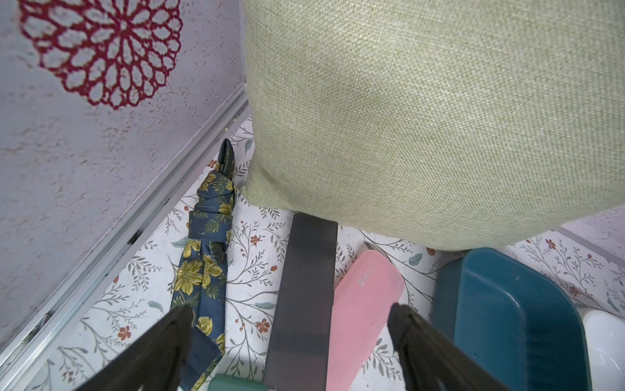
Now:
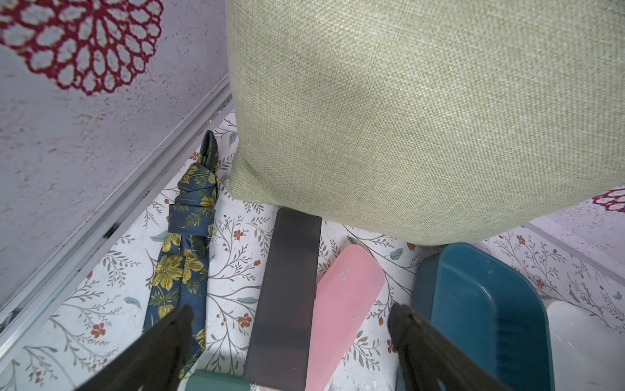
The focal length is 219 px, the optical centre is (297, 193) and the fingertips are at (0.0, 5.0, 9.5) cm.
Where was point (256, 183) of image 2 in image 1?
[272, 190]
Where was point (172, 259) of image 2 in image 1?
[192, 264]
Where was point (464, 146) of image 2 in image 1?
[488, 149]
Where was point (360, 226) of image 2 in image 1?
[377, 231]
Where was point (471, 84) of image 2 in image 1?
[495, 87]
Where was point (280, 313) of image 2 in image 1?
[297, 318]
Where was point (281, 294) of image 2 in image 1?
[298, 299]
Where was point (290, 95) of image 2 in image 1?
[308, 104]
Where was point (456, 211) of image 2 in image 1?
[480, 216]
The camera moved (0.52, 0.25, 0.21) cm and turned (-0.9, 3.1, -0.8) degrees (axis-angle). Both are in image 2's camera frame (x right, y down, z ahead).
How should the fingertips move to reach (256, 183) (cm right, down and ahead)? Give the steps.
Match in image 1: (272, 190)
Lens distortion: small
Without the rotation = (272, 190) rotated by (0.9, -3.1, 0.8) degrees = (260, 186)
Shift in x = 260 - 256 = 4 px, too small to triangulate
Depth by eye ≈ 30.5 cm
Right of the camera = (x - centre x) × depth / focal length = (256 - 297) × 30.5 / 219 = -5.7 cm
Down from the camera = (y - centre y) × depth / focal length = (183 - 193) × 30.5 / 219 = -1.4 cm
From the fingertips = (right, down, depth) - fingertips = (-5.7, -1.4, 30.5) - (0.0, 5.0, 9.5) = (-5.7, -6.4, 21.0) cm
If I closed now, would that point be between the fingertips? no
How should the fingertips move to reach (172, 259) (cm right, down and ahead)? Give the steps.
Match in image 1: (192, 264)
Lens distortion: small
Without the rotation = (192, 264) rotated by (0.9, -3.1, 0.8) degrees = (177, 261)
Shift in x = 177 - 172 = 5 px, too small to triangulate
Depth by eye ≈ 27.7 cm
Right of the camera ≈ -15.8 cm
Down from the camera ≈ 7.8 cm
From the fingertips = (right, down, depth) - fingertips = (-15.8, 7.8, 27.7) - (0.0, 5.0, 9.5) = (-15.8, 2.8, 18.2) cm
If I closed now, would that point be between the fingertips? no
